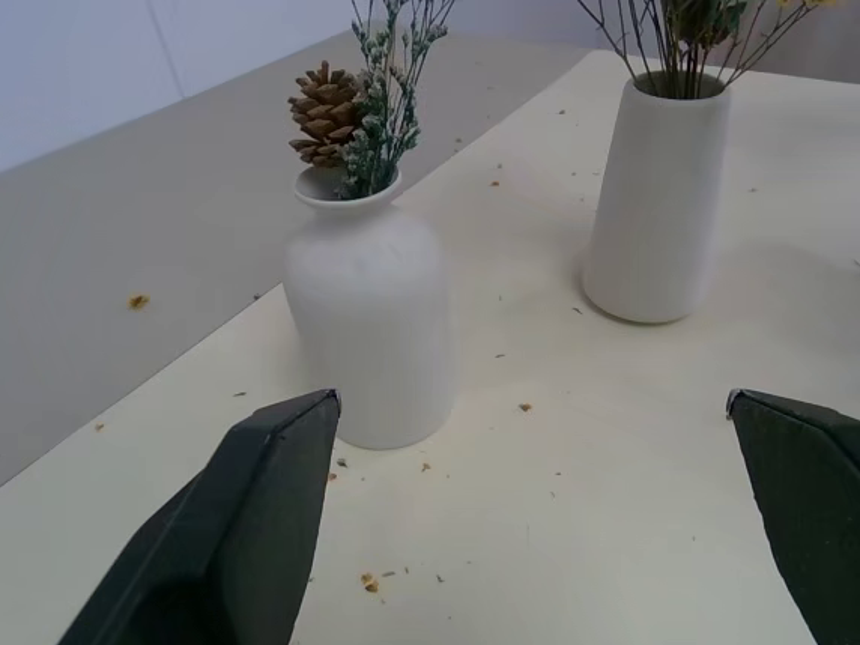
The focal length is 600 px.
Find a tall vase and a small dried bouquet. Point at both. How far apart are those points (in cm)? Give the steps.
Tall vase: pixel (366, 277), depth ~ 25.2 cm
Small dried bouquet: pixel (360, 121), depth ~ 23.0 cm
Offset across the image ~ 5.8 cm
Depth offset = 25.2 - 23.0 = 2.2 cm
Straight-line distance = sqrt(offset across the image**2 + depth offset**2) = sqrt(5.8**2 + 2.2**2) = 6.2 cm
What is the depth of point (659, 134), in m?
0.305
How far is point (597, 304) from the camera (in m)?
0.385
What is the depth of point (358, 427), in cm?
30.9
